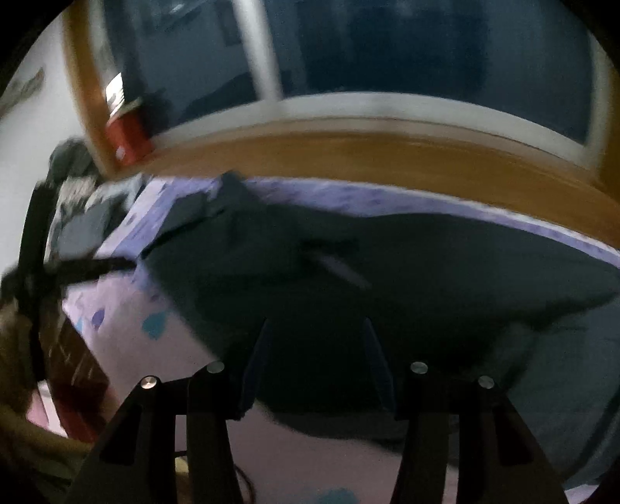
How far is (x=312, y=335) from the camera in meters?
0.180

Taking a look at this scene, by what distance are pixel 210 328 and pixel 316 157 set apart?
27.5cm

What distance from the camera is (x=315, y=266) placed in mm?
227

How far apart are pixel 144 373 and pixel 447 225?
36.0 centimetres

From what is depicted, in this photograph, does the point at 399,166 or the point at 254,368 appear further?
the point at 399,166

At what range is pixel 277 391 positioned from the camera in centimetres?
15.4

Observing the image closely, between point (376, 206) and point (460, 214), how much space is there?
0.352 ft

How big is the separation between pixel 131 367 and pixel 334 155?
14.85 inches

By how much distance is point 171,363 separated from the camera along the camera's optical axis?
0.181 meters

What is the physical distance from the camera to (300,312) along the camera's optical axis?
196 mm

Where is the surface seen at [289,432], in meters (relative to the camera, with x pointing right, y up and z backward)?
(-0.015, -0.119, -0.133)

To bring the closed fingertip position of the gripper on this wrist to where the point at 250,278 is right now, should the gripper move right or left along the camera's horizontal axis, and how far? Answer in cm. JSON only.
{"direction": "left", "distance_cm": 6.0}

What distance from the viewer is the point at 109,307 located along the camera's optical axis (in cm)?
25.2

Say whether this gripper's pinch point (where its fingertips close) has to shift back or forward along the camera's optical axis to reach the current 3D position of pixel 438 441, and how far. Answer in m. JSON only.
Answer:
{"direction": "back", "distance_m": 0.087}

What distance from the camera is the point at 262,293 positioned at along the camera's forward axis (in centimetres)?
21.7

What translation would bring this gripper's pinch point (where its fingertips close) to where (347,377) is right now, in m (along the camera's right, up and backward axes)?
(0.024, -0.047, -0.024)

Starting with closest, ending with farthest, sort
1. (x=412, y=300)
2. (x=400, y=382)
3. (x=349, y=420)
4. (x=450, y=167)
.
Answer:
(x=400, y=382) < (x=349, y=420) < (x=412, y=300) < (x=450, y=167)

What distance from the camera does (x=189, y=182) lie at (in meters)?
0.436

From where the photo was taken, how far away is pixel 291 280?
0.220 m

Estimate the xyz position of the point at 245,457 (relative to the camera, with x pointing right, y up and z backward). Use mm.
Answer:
(-47, -140, -121)

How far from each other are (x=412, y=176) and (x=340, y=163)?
105mm

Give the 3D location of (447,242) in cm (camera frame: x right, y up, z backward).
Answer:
(14.1, 1.8, -21.9)

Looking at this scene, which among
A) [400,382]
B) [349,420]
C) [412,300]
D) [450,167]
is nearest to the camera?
[400,382]

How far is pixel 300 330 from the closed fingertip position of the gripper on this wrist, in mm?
60

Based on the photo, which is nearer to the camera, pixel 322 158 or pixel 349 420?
pixel 349 420

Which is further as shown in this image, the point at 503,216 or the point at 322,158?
the point at 322,158

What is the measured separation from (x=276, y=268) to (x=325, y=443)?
15.9cm
